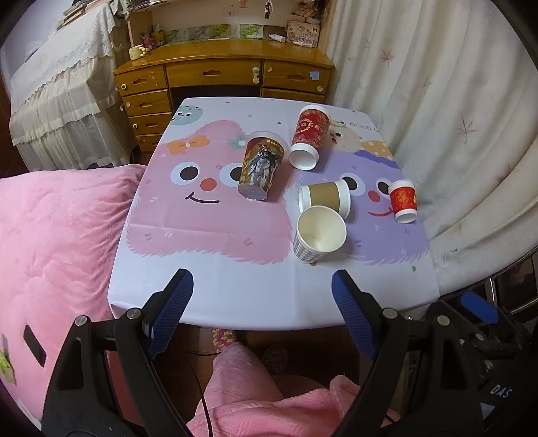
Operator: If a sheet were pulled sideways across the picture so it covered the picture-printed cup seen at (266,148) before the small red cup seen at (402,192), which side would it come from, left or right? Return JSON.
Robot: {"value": "left"}
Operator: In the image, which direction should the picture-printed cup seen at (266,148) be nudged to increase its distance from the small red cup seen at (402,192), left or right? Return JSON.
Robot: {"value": "left"}
